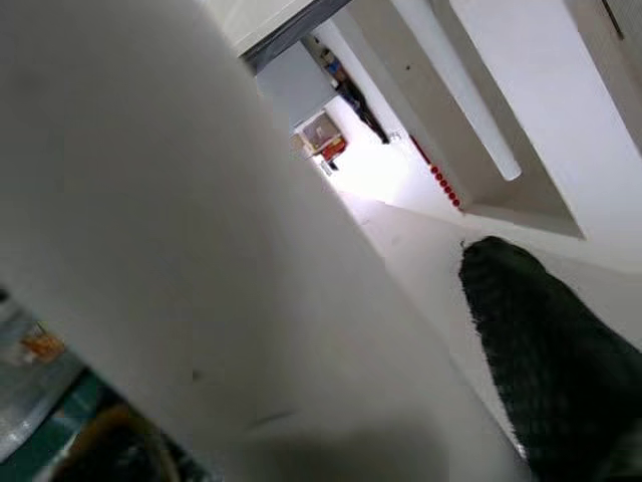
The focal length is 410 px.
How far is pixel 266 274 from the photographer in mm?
66

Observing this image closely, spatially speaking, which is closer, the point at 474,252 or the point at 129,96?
the point at 129,96

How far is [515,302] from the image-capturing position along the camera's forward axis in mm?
71

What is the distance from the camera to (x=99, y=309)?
2.46 inches

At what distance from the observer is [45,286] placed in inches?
2.41

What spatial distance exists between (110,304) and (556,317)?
7.0cm

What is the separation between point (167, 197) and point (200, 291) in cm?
1.5

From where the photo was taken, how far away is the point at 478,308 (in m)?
0.080

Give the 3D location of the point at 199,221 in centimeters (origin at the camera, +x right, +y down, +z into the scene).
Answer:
(-1.9, -0.2, 6.2)

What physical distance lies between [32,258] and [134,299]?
0.015 m

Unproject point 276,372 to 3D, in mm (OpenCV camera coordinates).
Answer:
(-7, 22, 67)

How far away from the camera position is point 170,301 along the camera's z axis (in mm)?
63

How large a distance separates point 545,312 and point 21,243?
81 mm

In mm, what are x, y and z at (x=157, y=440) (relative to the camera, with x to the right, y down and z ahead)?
(-28, 35, 69)

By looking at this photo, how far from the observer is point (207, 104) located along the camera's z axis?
0.205 feet

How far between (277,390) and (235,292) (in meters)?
0.018

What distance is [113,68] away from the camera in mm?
57

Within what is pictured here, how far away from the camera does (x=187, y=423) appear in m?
0.068

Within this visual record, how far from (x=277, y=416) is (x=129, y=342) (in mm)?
27
